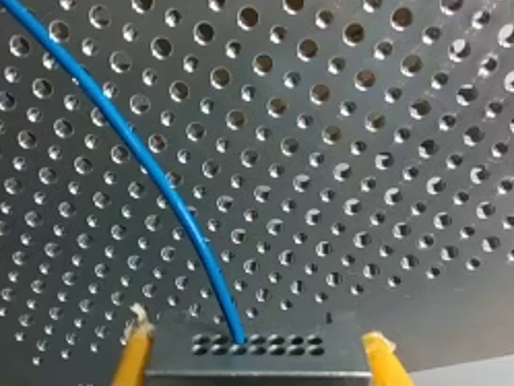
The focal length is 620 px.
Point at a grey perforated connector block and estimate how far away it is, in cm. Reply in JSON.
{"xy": [285, 374], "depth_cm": 10.9}
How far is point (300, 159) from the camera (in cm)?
29.5
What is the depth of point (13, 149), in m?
0.304
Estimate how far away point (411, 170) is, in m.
0.297
